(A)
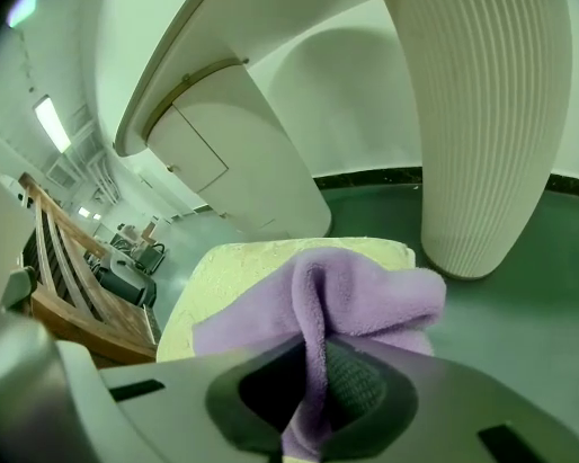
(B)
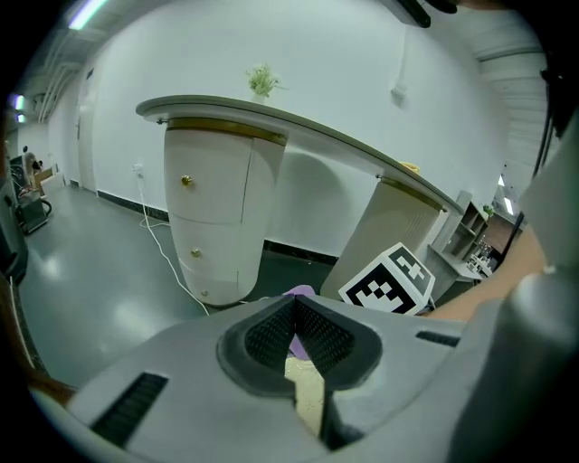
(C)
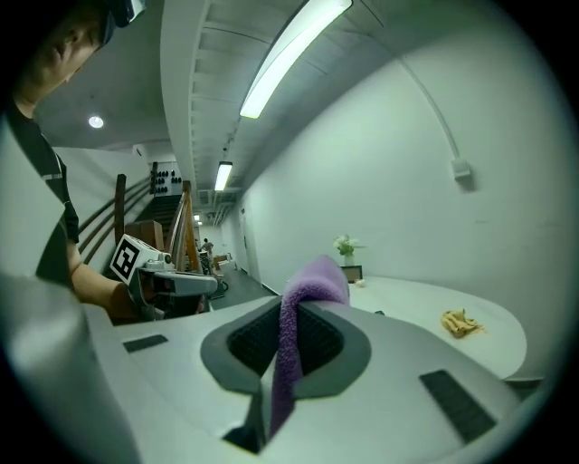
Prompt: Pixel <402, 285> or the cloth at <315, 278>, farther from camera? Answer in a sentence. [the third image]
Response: Pixel <402, 285>, it's more distant.

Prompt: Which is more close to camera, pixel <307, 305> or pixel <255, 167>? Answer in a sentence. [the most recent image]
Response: Pixel <307, 305> is closer to the camera.

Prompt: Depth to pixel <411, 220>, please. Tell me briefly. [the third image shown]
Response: 24.5 inches.

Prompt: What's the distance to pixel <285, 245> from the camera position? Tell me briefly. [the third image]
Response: About 72.4 inches.

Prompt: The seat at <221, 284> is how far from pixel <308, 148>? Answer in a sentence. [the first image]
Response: My estimate is 32.7 inches.

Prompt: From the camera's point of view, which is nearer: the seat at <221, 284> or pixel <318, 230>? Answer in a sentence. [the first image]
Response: Pretty sure it's the seat at <221, 284>.

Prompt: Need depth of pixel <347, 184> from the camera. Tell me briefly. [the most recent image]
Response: 37.7 inches.

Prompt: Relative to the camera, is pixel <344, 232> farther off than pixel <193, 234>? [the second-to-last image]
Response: yes

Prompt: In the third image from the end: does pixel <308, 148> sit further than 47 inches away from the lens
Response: no

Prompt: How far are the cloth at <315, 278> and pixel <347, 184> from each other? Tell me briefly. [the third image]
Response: roughly 40.6 inches

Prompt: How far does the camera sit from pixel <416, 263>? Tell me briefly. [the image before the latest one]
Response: Depth: 4.7 inches.

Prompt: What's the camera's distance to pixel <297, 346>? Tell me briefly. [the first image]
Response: Around 3.3 inches.

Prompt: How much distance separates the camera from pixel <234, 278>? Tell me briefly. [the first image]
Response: Roughly 8.2 inches.

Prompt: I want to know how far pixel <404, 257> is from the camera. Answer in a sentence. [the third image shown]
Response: Pixel <404, 257> sits about 26.4 inches away.

